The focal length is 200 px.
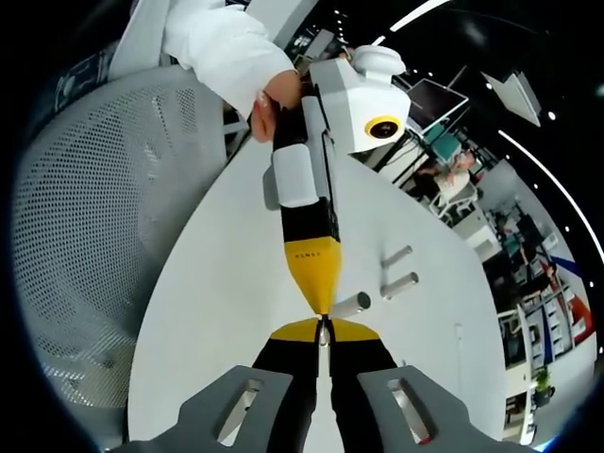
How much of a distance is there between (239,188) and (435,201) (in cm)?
238.4

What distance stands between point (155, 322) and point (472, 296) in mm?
807

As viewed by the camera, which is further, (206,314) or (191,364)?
(206,314)

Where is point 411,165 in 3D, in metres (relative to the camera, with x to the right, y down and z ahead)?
(0.940, -0.630, 1.693)

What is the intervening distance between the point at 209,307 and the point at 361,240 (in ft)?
0.879

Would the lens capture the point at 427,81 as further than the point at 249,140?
Yes

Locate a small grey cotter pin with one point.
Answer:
(323, 328)

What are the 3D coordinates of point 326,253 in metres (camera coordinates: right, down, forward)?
(0.006, 0.011, 0.100)

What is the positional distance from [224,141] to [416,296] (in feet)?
1.449

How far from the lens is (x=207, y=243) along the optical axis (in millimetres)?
206

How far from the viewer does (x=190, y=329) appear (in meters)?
0.147

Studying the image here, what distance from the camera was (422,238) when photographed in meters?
0.498

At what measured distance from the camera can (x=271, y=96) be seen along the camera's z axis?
124 millimetres

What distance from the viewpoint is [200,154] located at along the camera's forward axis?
236 mm

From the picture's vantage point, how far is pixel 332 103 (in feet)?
0.339

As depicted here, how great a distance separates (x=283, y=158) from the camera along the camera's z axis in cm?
9.4

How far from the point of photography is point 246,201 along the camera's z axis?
0.888 feet

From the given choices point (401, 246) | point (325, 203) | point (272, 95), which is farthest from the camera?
point (401, 246)
